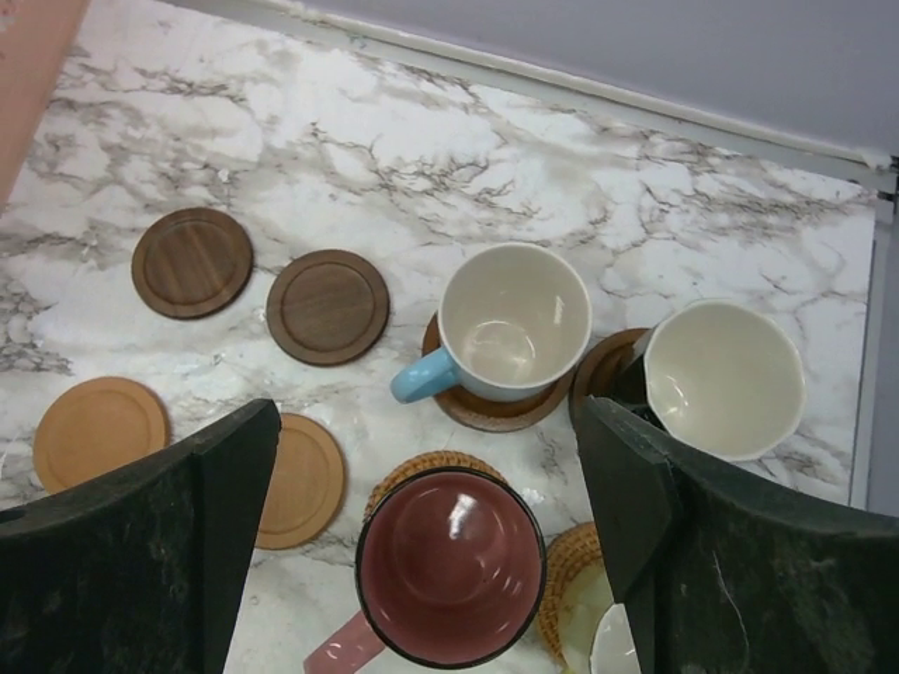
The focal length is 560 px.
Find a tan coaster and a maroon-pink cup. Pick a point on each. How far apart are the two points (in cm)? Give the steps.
Tan coaster: pixel (107, 421), depth: about 37.9 cm
Maroon-pink cup: pixel (451, 553), depth: about 35.6 cm
Difference across the image: about 25.2 cm
Depth difference = 37.9 - 35.6 = 2.3 cm
Total distance = sqrt(difference across the image^2 + depth difference^2) = sqrt(25.2^2 + 2.3^2) = 25.3 cm
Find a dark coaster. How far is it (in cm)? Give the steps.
Pixel: (191, 263)
Edge pixels: (132, 263), (252, 263)
Apparent span = 252 - 132 = 120 px
True span: about 9.0 cm
Depth = focal length * true span / apparent span = 560 * 9.0 / 120 = 42.0 cm
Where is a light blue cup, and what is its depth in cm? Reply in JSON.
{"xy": [513, 315], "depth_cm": 38.5}
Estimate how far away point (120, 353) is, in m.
0.398
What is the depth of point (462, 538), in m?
0.359
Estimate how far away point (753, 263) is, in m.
0.429
